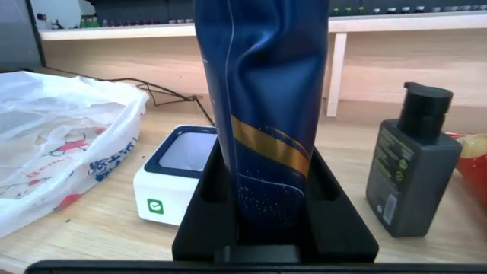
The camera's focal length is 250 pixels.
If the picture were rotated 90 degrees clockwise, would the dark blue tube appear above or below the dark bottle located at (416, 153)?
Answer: above
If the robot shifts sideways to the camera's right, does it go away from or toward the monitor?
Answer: away from
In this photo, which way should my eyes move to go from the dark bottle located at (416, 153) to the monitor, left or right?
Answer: left
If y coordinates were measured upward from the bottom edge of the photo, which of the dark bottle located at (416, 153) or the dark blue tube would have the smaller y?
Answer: the dark bottle
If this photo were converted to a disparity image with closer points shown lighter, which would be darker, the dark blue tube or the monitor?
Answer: the monitor
